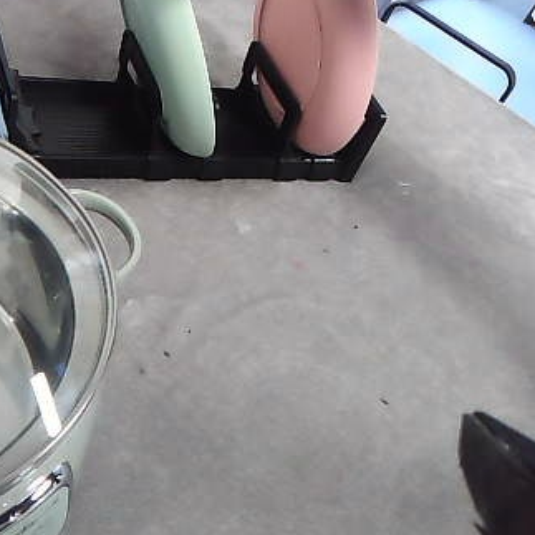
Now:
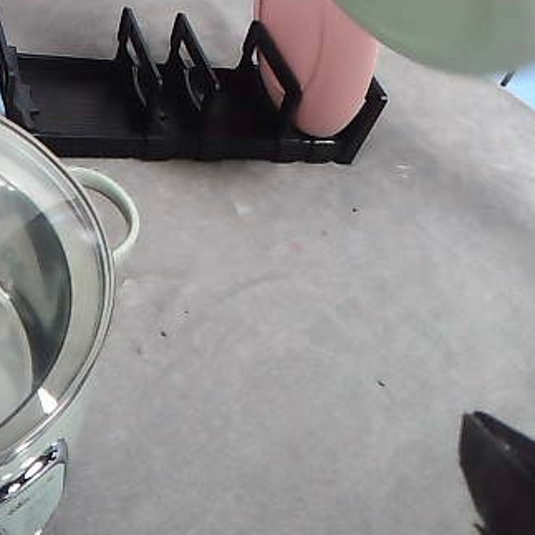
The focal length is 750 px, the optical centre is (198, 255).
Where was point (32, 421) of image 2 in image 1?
[35, 445]
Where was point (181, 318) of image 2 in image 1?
[184, 338]
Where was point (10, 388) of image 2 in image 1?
[14, 412]
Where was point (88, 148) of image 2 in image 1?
[89, 169]
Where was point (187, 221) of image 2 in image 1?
[189, 240]
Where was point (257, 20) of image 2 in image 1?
[257, 41]
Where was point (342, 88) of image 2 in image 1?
[341, 107]
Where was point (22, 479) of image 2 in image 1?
[27, 503]
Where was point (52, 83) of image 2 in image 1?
[53, 105]
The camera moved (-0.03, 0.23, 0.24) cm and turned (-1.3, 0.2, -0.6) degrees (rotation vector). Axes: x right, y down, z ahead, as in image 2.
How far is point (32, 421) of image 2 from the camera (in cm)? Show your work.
Match in image 1: (35, 445)
Lens distortion: small
Without the rotation = (35, 445) rotated by (1.3, -0.2, 0.6) degrees = (31, 425)
Disparity in y = 425 - 421 = 4 px, too small to triangulate
Estimated depth: about 30.3 cm
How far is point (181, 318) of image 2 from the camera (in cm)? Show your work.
Match in image 1: (184, 338)
Lens distortion: small
Without the rotation = (184, 338) rotated by (1.3, -0.2, 0.6) degrees = (181, 321)
Disparity in y = 321 - 318 = 3 px, too small to triangulate
Estimated depth: about 54.1 cm
